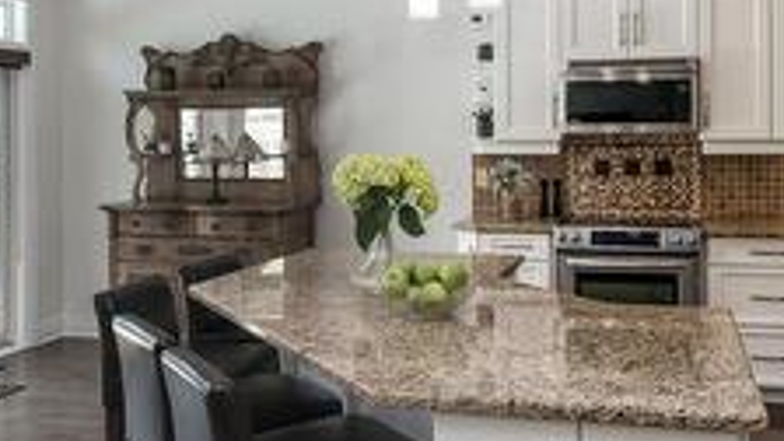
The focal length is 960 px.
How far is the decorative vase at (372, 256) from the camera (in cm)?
322.1
